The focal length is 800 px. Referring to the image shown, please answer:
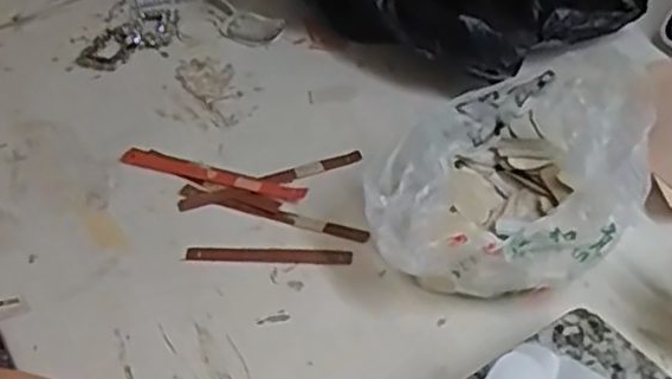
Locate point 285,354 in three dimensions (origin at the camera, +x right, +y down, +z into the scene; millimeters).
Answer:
(-30, 98, 466)

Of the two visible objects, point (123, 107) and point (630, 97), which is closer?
point (630, 97)

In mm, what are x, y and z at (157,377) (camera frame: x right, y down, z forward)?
(-106, 111, 460)

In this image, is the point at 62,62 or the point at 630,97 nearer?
the point at 630,97

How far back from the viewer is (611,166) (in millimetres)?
470

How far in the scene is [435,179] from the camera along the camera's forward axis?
0.495 m

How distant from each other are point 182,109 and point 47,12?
21.8 centimetres

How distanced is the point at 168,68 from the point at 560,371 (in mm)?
413

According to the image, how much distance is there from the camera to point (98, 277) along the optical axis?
0.514 metres

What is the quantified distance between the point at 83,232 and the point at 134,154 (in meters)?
0.078

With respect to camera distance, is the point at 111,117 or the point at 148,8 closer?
the point at 111,117

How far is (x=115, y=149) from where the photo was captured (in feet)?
1.973

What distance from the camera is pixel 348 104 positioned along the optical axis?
615 mm

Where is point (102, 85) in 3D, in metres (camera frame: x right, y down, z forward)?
(-0.197, -0.087, 0.668)

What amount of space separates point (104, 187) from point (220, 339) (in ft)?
0.550

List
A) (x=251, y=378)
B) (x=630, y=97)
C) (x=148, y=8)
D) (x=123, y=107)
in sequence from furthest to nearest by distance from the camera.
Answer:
(x=148, y=8)
(x=123, y=107)
(x=630, y=97)
(x=251, y=378)

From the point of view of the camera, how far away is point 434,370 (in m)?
0.451

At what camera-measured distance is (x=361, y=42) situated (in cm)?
66.9

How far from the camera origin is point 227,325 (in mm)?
480

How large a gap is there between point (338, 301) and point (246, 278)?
61 millimetres

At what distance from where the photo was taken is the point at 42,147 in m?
0.614

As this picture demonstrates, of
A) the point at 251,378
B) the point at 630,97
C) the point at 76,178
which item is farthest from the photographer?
the point at 76,178

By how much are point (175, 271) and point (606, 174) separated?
0.876ft
